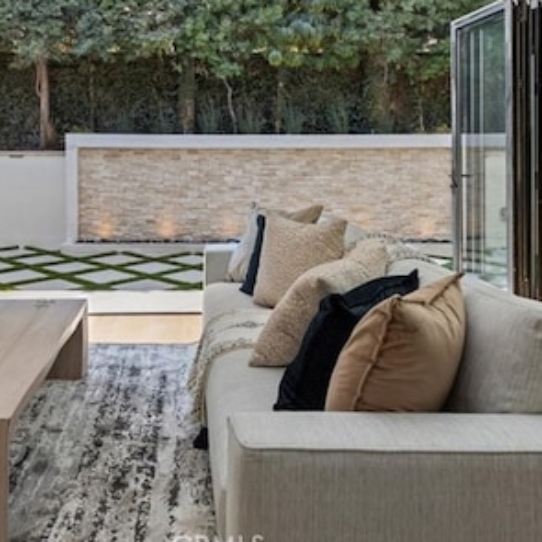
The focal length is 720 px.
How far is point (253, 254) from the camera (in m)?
3.44
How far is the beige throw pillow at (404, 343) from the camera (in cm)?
149.9
